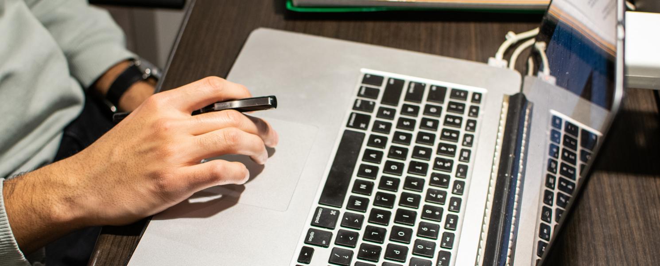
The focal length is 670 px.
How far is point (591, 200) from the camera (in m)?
0.688
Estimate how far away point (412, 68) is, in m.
0.771
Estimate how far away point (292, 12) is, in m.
0.848
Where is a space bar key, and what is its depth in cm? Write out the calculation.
Pixel: (342, 169)
Opposite edges: (328, 205), (355, 131)
Apparent size = sqrt((355 - 328)^2 + (205 - 131)^2) = 79 px
True size ≈ 8.0 cm
Distance from the camera = focal length * true size / apparent size = 670 * 8.0 / 79 = 67.8 cm
